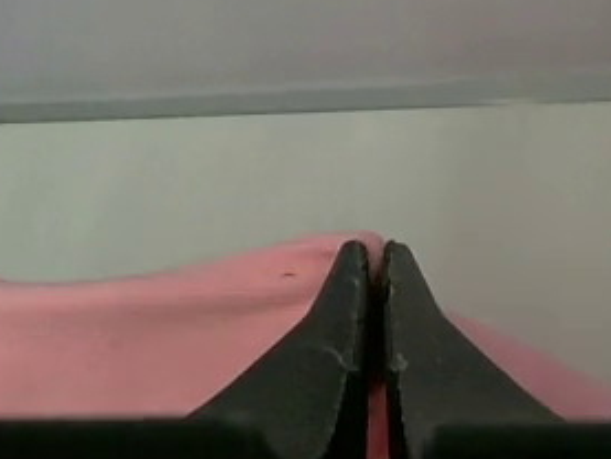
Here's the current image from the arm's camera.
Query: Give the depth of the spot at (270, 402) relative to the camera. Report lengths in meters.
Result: 0.085 m
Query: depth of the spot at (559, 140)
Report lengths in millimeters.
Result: 655 mm
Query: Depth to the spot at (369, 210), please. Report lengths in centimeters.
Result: 70.0 cm
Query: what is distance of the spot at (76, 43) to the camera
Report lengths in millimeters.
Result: 822 mm
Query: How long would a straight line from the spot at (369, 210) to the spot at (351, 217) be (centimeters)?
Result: 1.6 cm
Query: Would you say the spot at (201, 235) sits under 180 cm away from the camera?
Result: yes
